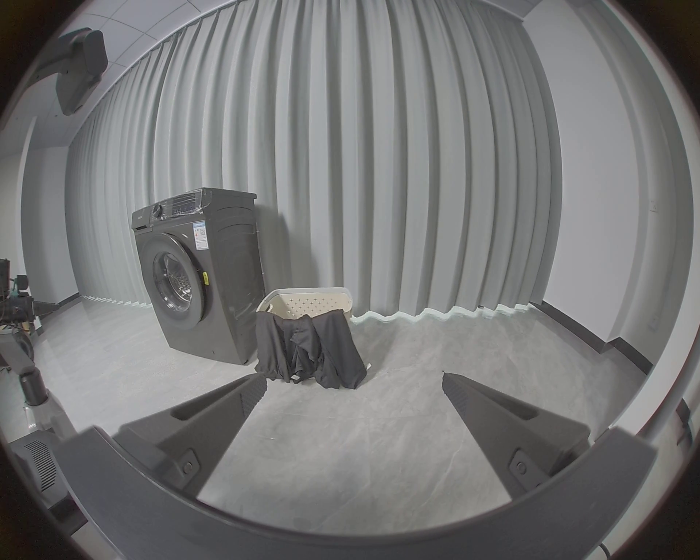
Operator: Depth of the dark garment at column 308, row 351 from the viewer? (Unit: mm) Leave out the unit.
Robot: 644
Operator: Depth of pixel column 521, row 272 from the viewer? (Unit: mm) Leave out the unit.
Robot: 1151
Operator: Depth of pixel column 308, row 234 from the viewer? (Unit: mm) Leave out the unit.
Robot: 1187
